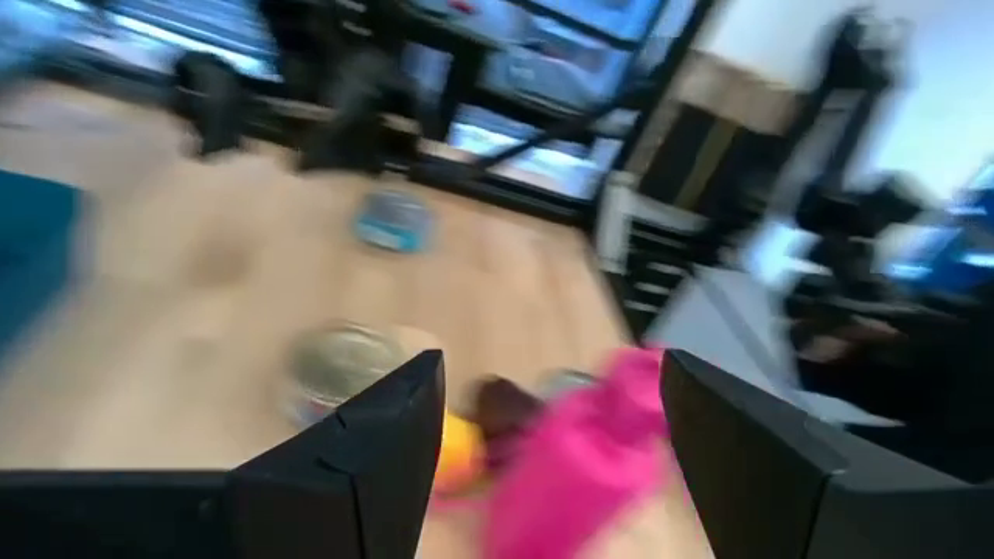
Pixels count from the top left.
To aim the arm at the pink bottle @ [583, 443], jog it 0.033 m right and 0.114 m down.
The forward offset of the pink bottle @ [583, 443] from the gripper's fingertips along the gripper's pointing direction is 0.125 m.
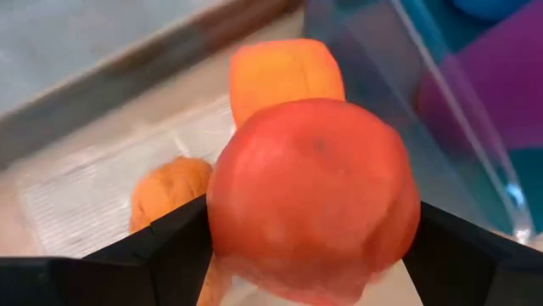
To aim the arm at the round red-orange fruit @ [313, 195], jog it 0.000 m right and 0.021 m up.
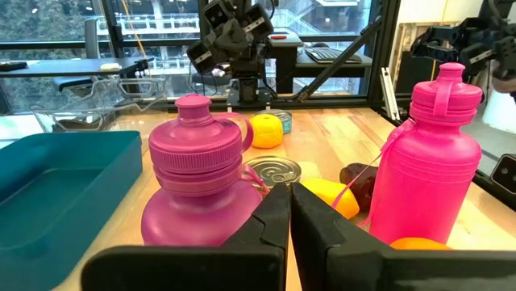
To aim the arm at the purple bottle @ [197, 177], jog it 0.039 m left and 0.002 m up.
